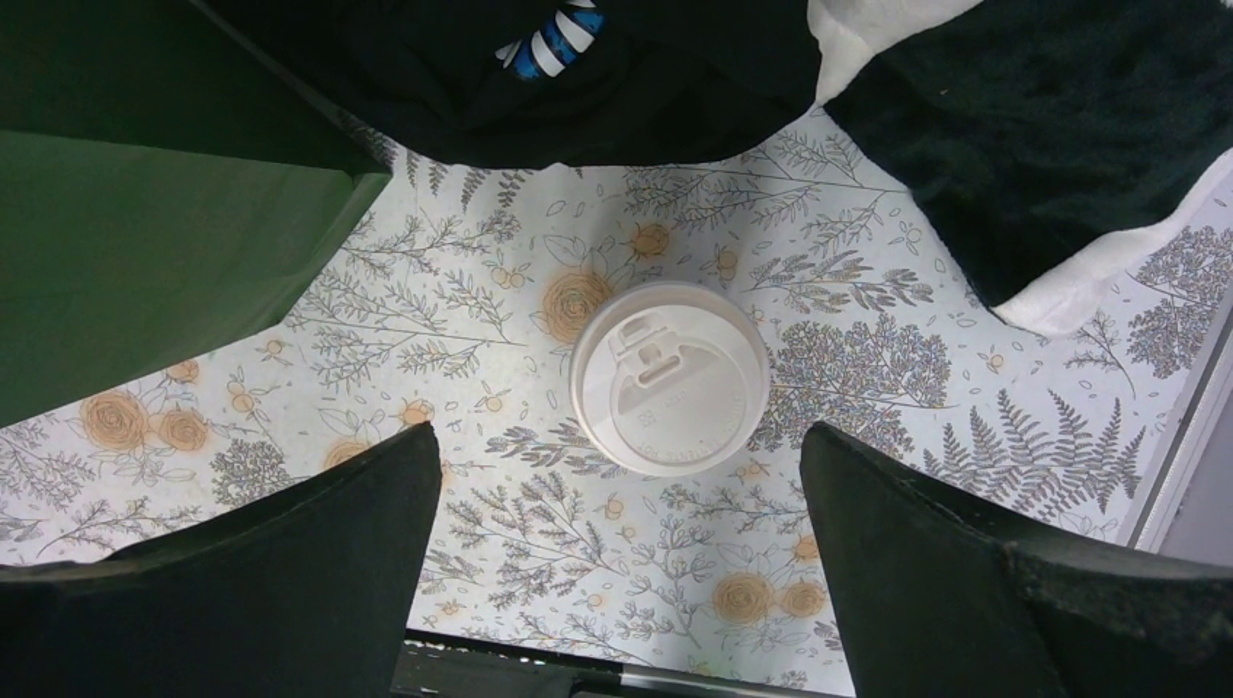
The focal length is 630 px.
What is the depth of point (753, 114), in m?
0.297
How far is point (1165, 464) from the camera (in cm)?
39.3
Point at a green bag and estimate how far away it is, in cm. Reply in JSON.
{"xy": [191, 189], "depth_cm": 18.4}
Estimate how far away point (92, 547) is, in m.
0.399
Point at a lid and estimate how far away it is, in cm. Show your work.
Pixel: (669, 370)
Opposite edges: (570, 378), (768, 378)
Apparent size = 768 - 570 = 198 px
Actual size ≈ 8.6 cm
Distance from the camera = focal length * actual size / apparent size = 630 * 8.6 / 198 = 27.4 cm
